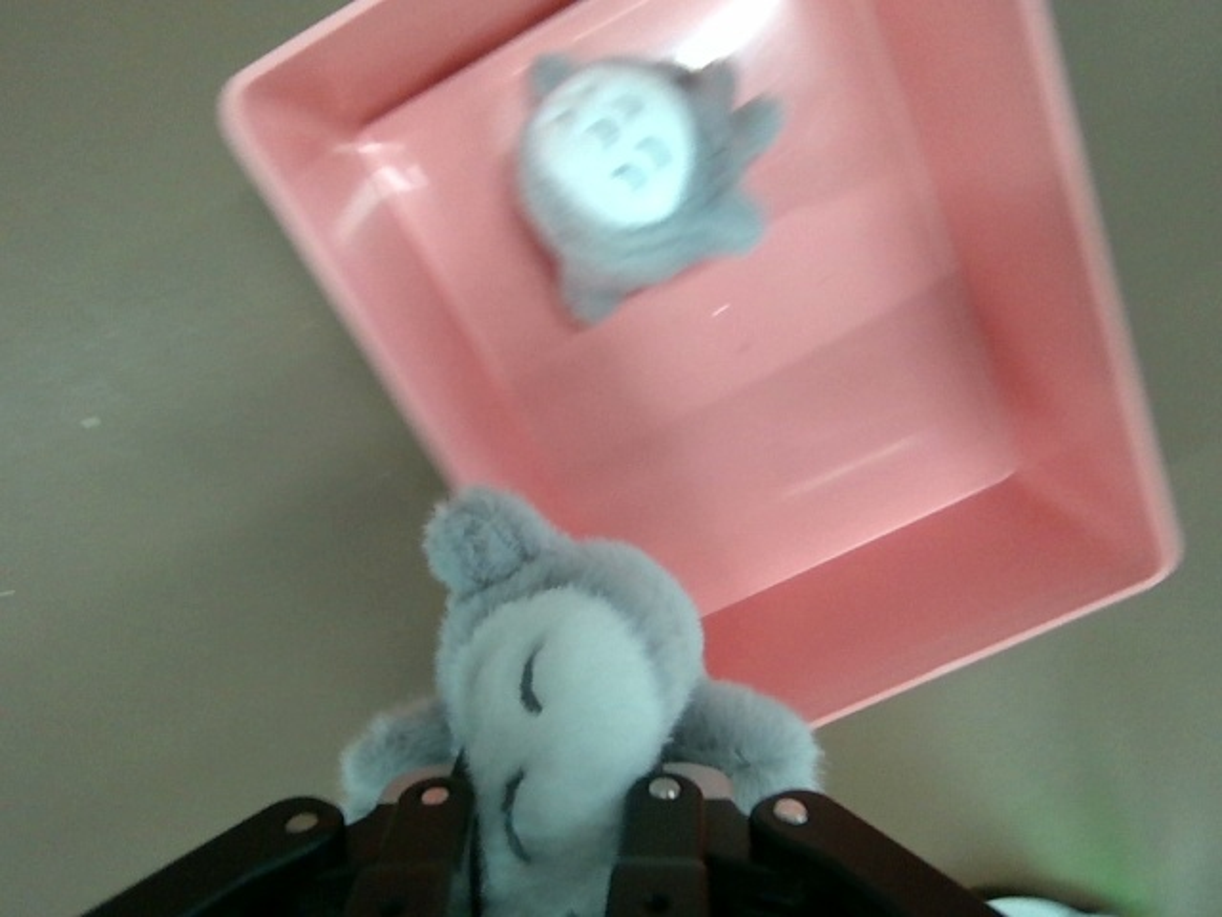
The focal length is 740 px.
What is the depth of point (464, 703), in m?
0.130
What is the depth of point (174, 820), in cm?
45.8
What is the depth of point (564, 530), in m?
0.368
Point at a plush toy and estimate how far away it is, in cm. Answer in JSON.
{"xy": [566, 698], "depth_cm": 12.2}
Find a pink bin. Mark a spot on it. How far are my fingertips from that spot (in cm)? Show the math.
Where the fingertips would meet: at (566, 730), depth ~ 16.4 cm
Pink bin: at (993, 574), depth ~ 34.1 cm
Ahead = object depth - fingertip depth = 34.1 - 16.4 = 17.7 cm
Right of the fingertips ~ 18.7 cm
Down from the fingertips ~ -0.7 cm
Distance = sqrt(ahead**2 + right**2 + down**2) = sqrt(17.7**2 + 18.7**2 + (-0.7)**2) = 25.8 cm
